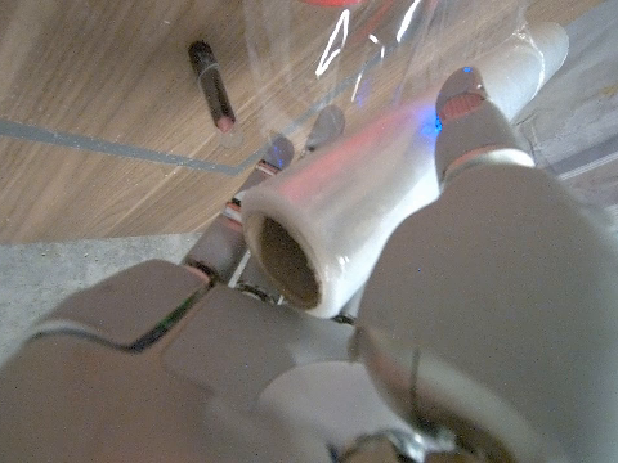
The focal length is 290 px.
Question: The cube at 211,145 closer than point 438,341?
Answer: Not in frame.

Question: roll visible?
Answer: Yes.

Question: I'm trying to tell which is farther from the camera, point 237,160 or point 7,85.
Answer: point 237,160

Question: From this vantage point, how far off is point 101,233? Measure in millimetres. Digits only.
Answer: 443

